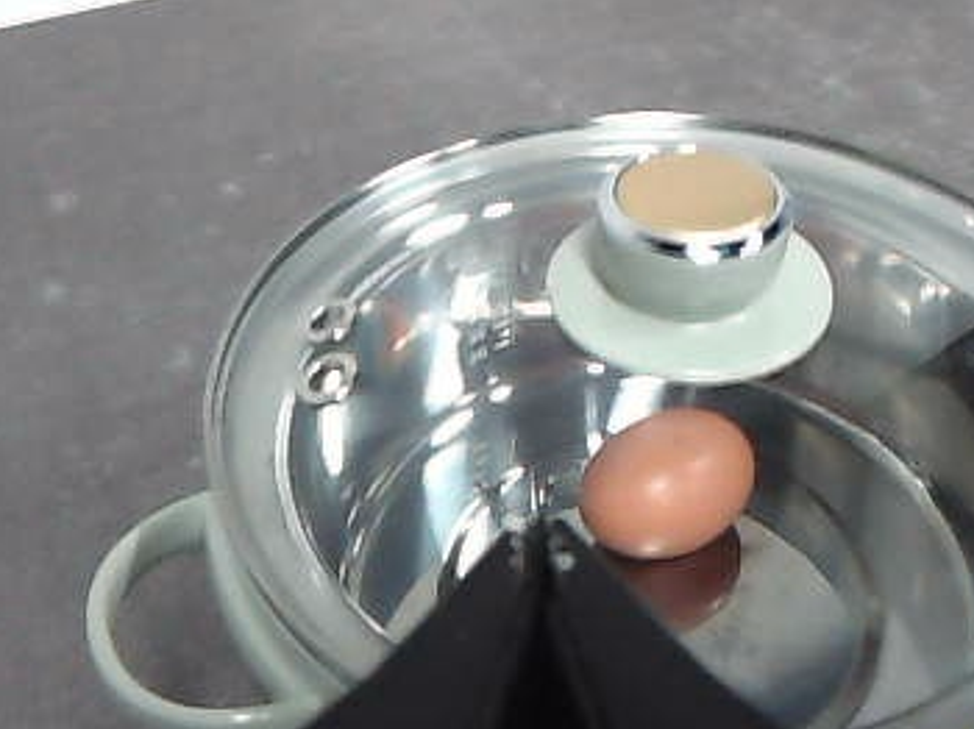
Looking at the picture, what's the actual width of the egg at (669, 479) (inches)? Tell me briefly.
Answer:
The width of the egg at (669, 479) is 2.2 inches.
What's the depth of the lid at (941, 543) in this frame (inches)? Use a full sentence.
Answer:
The range from the camera to the lid at (941, 543) is 15.0 inches.
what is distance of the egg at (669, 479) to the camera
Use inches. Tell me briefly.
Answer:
The scene depth at the egg at (669, 479) is 15.1 inches.
